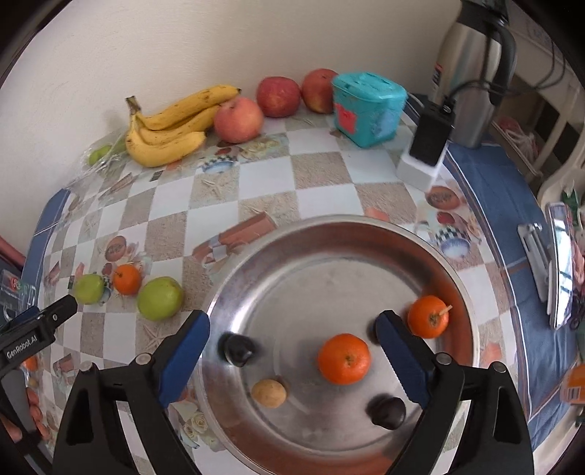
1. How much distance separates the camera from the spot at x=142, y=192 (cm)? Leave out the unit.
28.6
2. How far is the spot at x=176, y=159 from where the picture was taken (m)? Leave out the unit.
0.301
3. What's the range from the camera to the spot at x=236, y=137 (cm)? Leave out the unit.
28.1
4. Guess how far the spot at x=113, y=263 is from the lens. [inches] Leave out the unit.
9.5
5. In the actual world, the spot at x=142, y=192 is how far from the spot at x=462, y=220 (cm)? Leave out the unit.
44.8
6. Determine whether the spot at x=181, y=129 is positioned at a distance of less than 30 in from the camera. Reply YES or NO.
YES
